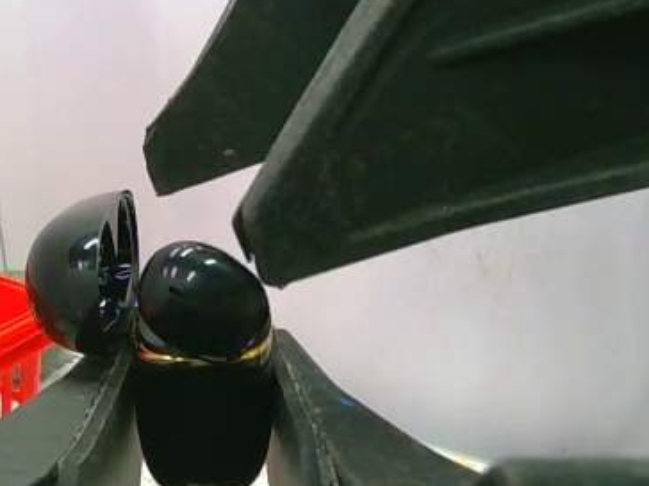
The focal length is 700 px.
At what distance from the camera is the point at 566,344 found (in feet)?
2.284

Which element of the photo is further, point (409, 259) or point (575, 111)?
point (409, 259)

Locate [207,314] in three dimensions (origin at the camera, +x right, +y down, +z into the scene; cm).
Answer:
(-1.8, 1.1, 10.4)

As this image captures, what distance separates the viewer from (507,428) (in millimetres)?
743

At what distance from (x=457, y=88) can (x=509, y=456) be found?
719mm

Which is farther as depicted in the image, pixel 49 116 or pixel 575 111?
pixel 49 116

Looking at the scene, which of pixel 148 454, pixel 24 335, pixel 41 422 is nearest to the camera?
pixel 41 422

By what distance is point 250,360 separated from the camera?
111mm

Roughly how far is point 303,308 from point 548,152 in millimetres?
674

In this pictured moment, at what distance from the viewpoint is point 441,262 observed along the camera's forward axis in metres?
0.705

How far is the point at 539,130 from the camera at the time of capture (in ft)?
0.330

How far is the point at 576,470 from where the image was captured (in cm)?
3.6

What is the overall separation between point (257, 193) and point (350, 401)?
3.3 cm

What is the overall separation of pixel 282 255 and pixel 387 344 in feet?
2.196

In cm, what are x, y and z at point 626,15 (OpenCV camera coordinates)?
(3.8, -2.9, 9.6)

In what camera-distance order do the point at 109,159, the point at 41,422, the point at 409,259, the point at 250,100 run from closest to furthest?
1. the point at 41,422
2. the point at 250,100
3. the point at 409,259
4. the point at 109,159

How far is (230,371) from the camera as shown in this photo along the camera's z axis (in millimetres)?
110

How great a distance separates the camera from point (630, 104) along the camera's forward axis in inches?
4.09

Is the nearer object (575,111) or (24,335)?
(575,111)

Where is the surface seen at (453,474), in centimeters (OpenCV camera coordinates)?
(1.3, 2.4, 7.3)

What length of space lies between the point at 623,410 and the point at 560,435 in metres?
0.063

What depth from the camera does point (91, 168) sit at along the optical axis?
79.5 centimetres

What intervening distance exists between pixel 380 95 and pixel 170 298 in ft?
0.138
